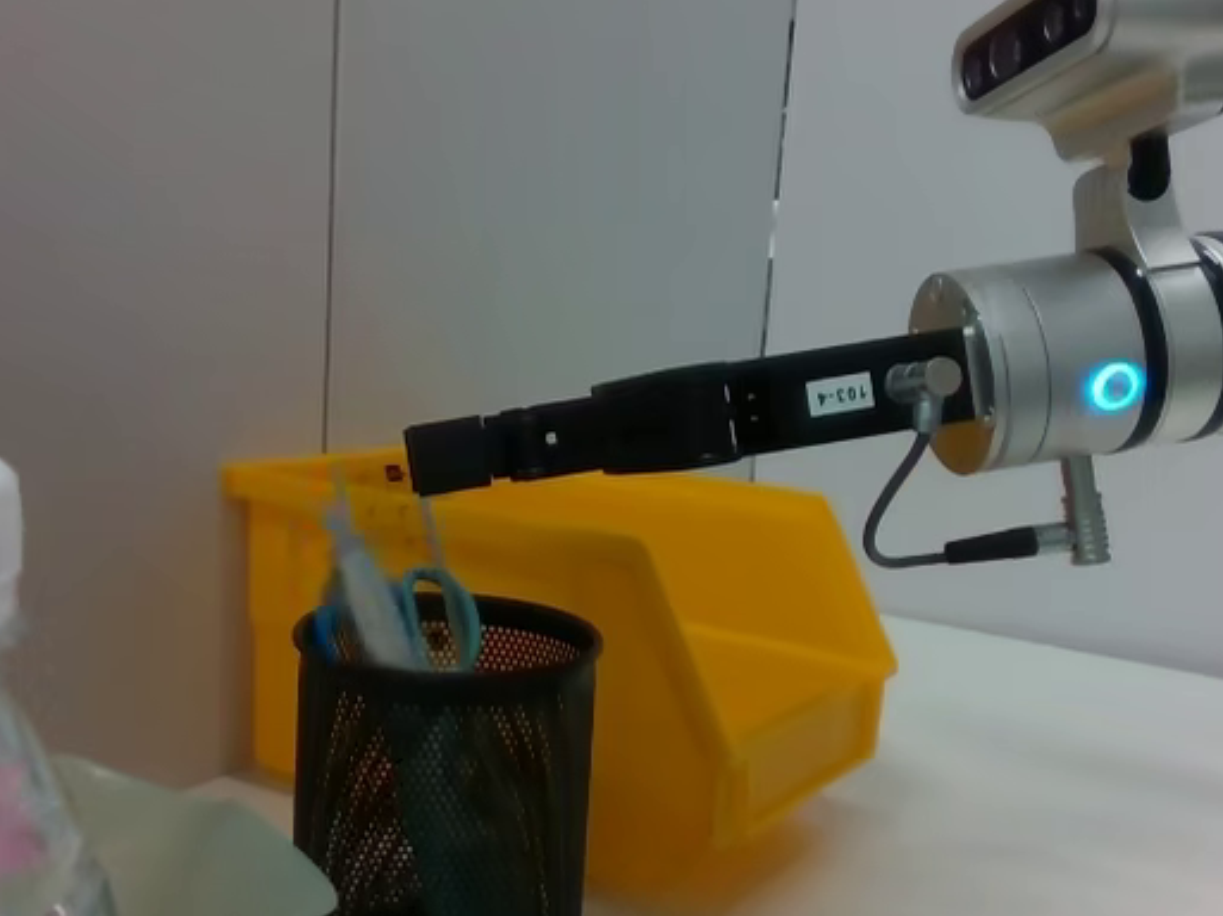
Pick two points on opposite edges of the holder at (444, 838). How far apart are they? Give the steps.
Actual size ≈ 7.7 cm
Edge pixels: (294, 830), (587, 830)
Apparent size = 587 - 294 = 293 px
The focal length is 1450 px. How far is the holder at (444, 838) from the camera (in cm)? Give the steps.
Depth = focal length · actual size / apparent size = 1450 · 7.7 / 293 = 38.1 cm
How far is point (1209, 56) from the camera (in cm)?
33.9
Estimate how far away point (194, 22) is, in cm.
49.8
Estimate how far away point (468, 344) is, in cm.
65.6
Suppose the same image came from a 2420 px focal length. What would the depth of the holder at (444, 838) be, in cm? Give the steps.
Depth = focal length · actual size / apparent size = 2420 · 7.7 / 293 = 63.6 cm
